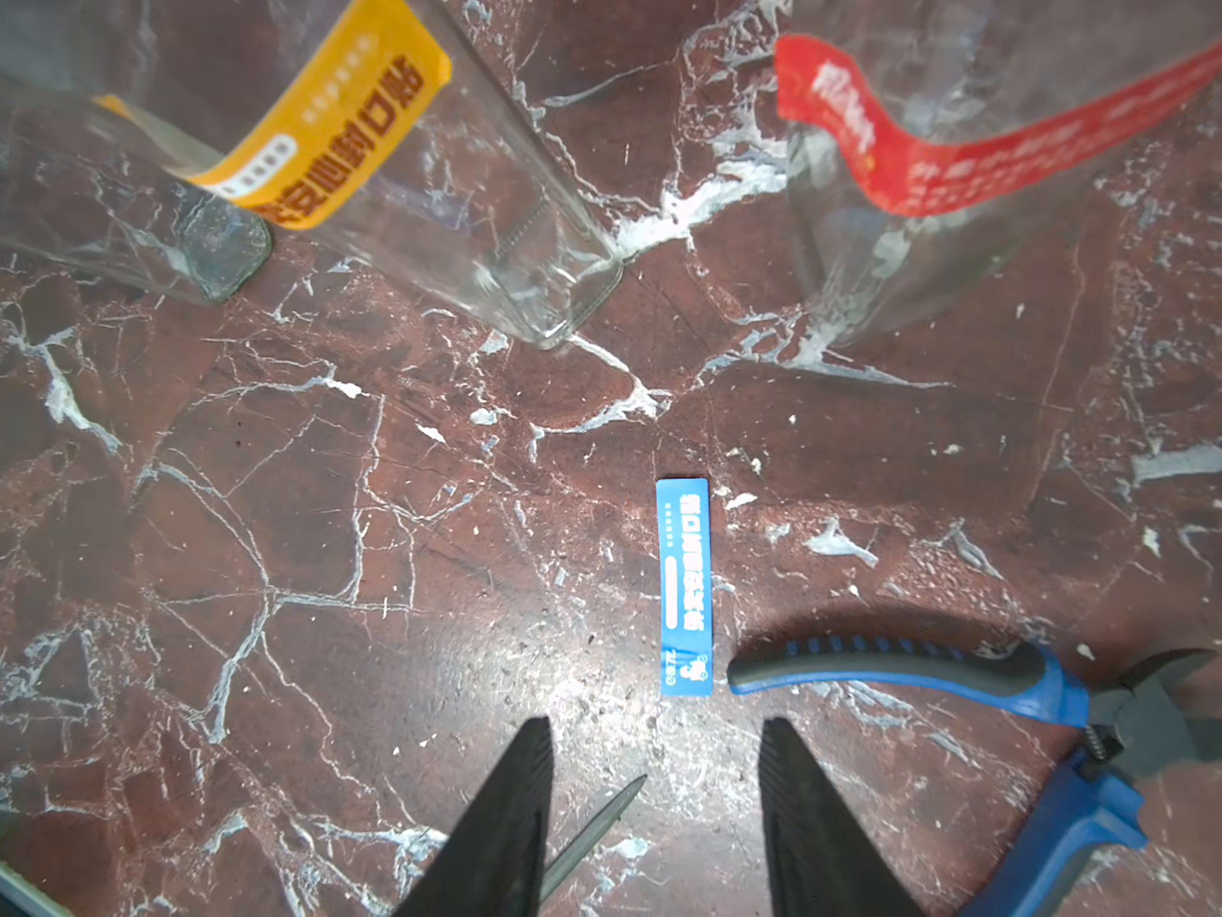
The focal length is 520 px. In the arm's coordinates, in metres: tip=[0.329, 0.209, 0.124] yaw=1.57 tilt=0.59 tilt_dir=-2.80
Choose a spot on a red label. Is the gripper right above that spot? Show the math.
Red label: pixel (917, 176)
Going straight down, the gripper lands at: (717, 615)
Gap right in the picture ≈ 0.044 m
Gap up in the picture ≈ 0.089 m
Picture right, in the arm's axes = (cos(yaw), sin(yaw)) = (cos(1.57), sin(1.57)) = (0.001, 1.000)
Picture up, in the arm's axes = (-sin(yaw), cos(yaw)) = (-1.000, 0.001)
Move = gap right × picture right + gap up × picture up = 0.044 × (0.001, 1.000) + 0.089 × (-1.000, 0.001) = (-0.089, 0.044) m
Target = tip + move = (0.329, 0.209) + (-0.089, 0.044) = (0.240, 0.253) m
Length of the move = √((-0.089)² + 0.044²) = 0.099 m
Lined up (within 0.02 m)? 0.099 ≥ 0.02, so no
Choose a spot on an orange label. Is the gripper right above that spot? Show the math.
Orange label: pixel (377, 71)
Going straight down, the gripper lands at: (717, 615)
Gap right in the picture ≈ -0.046 m
Gap up in the picture ≈ 0.113 m
Picture right, in the arm's axes = (cos(yaw), sin(yaw)) = (cos(1.57), sin(1.57)) = (0.001, 1.000)
Picture up, in the arm's axes = (-sin(yaw), cos(yaw)) = (-1.000, 0.001)
Move = gap right × picture right + gap up × picture up = -0.046 × (0.001, 1.000) + 0.113 × (-1.000, 0.001) = (-0.113, -0.046) m
Target = tip + move = (0.329, 0.209) + (-0.113, -0.046) = (0.216, 0.163) m
Length of the move = √((-0.113)² + (-0.046)²) = 0.122 m
Lined up (within 0.02 m)? 0.122 ≥ 0.02, so no
